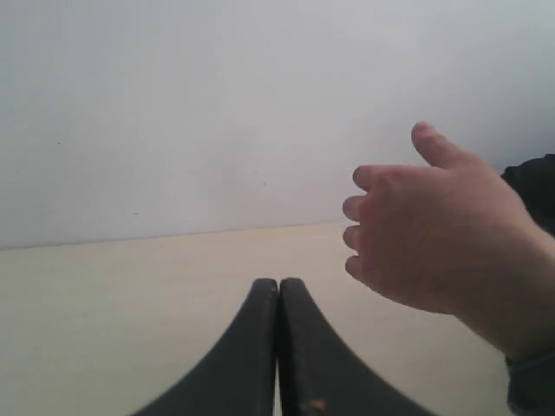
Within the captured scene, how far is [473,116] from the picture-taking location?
0.707m

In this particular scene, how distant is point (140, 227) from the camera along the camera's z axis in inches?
27.92

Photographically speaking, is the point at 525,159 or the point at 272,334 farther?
the point at 525,159

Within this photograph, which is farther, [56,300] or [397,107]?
[397,107]

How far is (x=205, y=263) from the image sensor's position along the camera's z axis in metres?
0.626

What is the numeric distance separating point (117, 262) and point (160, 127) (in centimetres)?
21.1

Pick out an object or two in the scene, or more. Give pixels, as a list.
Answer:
- black sleeve (533, 186)

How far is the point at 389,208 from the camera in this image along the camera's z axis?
240 mm

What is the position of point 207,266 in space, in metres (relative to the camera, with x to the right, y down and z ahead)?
(-0.099, 0.109, 0.617)

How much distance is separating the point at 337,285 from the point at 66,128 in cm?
45.3

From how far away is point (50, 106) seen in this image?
62.2 centimetres

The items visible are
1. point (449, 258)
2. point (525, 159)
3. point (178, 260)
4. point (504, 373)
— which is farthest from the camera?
point (525, 159)

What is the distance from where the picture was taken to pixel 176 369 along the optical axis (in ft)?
1.401

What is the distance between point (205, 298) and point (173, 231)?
0.208 m

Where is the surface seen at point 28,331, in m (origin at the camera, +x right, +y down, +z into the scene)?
(-0.281, 0.159, 0.488)

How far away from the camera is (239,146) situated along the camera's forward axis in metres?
0.677

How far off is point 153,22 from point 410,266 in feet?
1.702

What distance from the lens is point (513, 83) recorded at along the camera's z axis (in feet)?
2.278
